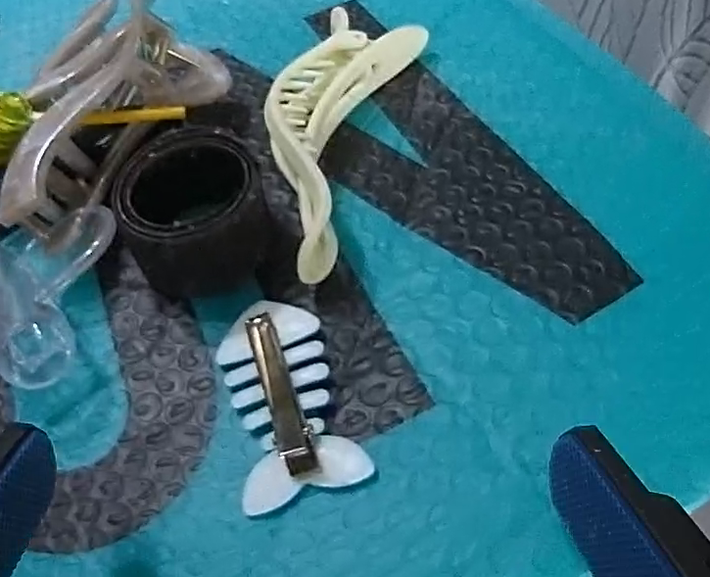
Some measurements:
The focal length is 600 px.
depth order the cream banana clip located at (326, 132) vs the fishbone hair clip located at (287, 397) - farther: the cream banana clip
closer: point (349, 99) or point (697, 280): point (697, 280)
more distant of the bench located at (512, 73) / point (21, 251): the bench located at (512, 73)
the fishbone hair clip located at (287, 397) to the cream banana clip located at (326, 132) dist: 3 inches
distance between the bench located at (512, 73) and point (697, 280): 4 inches
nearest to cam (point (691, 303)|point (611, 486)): point (611, 486)
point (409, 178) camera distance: 7 inches
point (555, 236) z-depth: 6 inches
